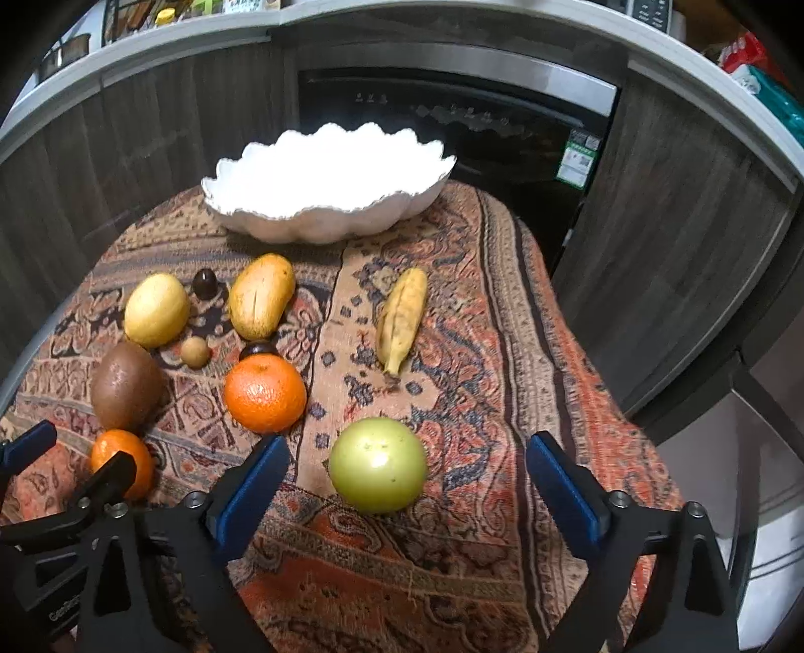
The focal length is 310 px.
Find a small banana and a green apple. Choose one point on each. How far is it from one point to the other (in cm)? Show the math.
Small banana: pixel (402, 319), depth: about 19.6 cm
Green apple: pixel (378, 465), depth: about 12.8 cm
Gap across the image: about 6.9 cm
Depth gap = 19.6 - 12.8 = 6.8 cm
Straight-line distance = sqrt(gap across the image^2 + depth gap^2) = sqrt(6.9^2 + 6.8^2) = 9.7 cm
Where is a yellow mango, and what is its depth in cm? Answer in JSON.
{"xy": [262, 295], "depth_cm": 20.4}
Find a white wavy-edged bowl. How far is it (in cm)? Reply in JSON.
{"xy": [327, 189], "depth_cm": 36.7}
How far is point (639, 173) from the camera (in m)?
0.287
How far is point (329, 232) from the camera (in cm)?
24.2
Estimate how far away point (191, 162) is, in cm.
41.1
